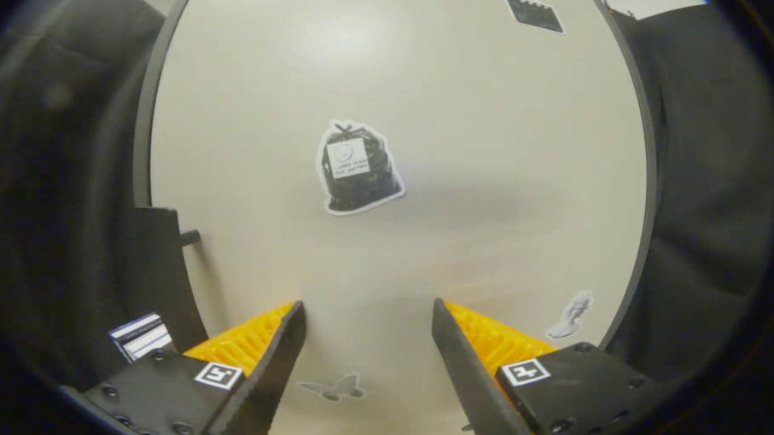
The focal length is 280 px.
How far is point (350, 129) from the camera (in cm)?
14.0
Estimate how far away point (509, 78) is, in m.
0.142
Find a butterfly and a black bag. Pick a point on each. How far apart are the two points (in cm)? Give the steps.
Butterfly: at (343, 389), depth ≈ 14.1 cm
Black bag: at (365, 187), depth ≈ 14.0 cm
Gap across the image ≈ 15.5 cm
Depth gap = 14.1 - 14.0 = 0.1 cm
Straight-line distance = sqrt(gap across the image^2 + depth gap^2) = sqrt(15.5^2 + 0.1^2) = 15.5 cm
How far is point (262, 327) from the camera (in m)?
0.109
